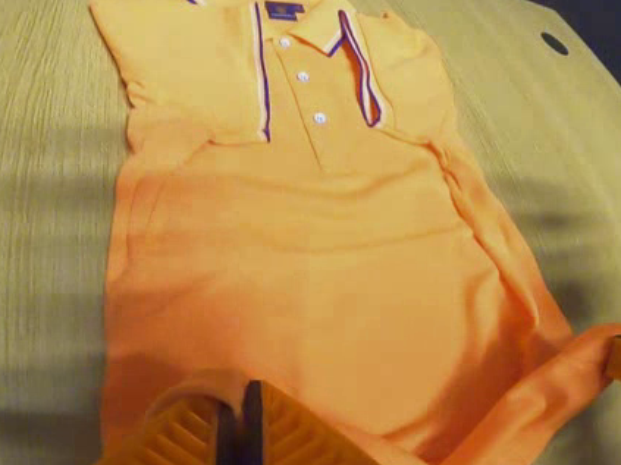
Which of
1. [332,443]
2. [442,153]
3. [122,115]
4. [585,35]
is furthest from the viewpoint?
[585,35]

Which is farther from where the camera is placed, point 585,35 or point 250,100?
point 585,35

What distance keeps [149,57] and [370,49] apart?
20.4cm

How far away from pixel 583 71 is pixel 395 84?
0.45 metres

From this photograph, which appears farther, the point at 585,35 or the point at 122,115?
the point at 585,35

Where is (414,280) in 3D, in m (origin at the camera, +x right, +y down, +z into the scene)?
(0.068, 0.036, 0.300)

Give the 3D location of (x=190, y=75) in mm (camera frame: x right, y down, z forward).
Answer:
(-89, -135, 327)

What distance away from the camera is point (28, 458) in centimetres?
17.7

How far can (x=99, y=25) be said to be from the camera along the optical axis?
330 mm

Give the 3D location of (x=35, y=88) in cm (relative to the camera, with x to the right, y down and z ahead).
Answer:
(-19.8, -11.8, 28.5)

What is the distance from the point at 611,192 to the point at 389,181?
31.5cm

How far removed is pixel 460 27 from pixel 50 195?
0.52m

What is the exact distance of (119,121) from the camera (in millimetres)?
293

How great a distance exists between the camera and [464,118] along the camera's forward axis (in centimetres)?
41.7

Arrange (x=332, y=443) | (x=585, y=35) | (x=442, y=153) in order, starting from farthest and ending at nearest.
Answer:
(x=585, y=35) → (x=442, y=153) → (x=332, y=443)

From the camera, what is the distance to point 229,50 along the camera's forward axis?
35.6 cm

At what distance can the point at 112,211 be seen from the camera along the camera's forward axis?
260 millimetres

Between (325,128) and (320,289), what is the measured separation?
145 millimetres

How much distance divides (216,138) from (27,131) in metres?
0.13

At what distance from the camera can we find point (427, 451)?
24.5cm

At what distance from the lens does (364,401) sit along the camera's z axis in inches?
9.83

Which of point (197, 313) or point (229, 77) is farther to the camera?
point (229, 77)

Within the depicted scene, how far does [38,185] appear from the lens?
250mm
